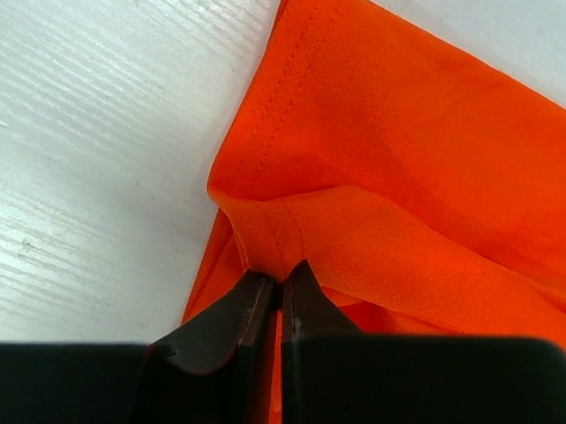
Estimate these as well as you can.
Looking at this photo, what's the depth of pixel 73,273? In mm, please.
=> From where the picture was taken, pixel 73,273 is about 164 millimeters away.
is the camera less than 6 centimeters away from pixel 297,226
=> no
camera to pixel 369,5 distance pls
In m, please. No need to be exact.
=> The z-distance from the camera to pixel 369,5 is 0.16 meters.
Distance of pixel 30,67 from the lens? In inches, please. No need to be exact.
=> From where the picture was taken, pixel 30,67 is about 6 inches away.
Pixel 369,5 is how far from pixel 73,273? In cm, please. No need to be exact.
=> Pixel 73,273 and pixel 369,5 sit about 14 centimeters from each other.
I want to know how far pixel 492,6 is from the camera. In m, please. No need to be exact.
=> Relative to the camera, pixel 492,6 sits at a depth of 0.17 meters.
